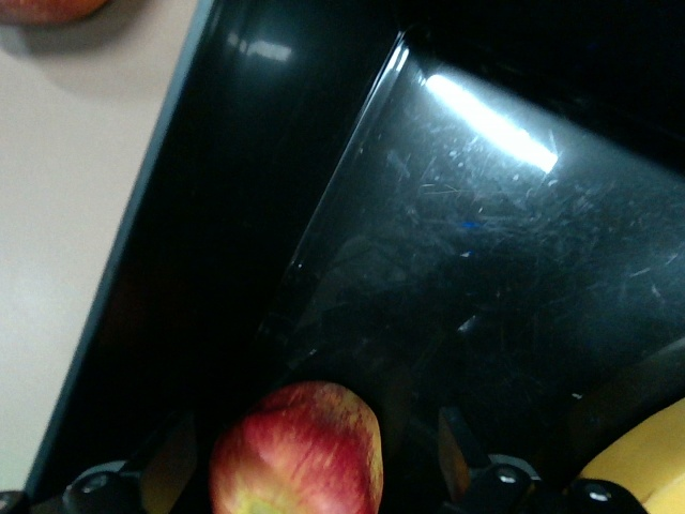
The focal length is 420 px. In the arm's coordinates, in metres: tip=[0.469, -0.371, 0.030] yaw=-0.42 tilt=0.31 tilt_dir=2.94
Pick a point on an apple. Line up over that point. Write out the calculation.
Apple: at (303, 454)
Where the gripper would land: (319, 418)
Gap right in the picture ~ 0.001 m
Gap up in the picture ~ -0.004 m
Picture right, in the arm's axes = (cos(yaw), sin(yaw)) = (cos(-0.42), sin(-0.42)) = (0.913, -0.408)
Picture up, in the arm's axes = (-sin(yaw), cos(yaw)) = (0.408, 0.913)
Move = gap right * picture right + gap up * picture up = 0.001 * (0.913, -0.408) + (-0.004) * (0.408, 0.913) = (-0.001, -0.004) m
New position = tip + move = (0.469, -0.371) + (-0.001, -0.004) = (0.468, -0.375) m
Length of the move = sqrt((-0.001)**2 + (-0.004)**2) = 0.004 m
Lined up already (within 0.02 m)? 0.004 < 0.02, so yes
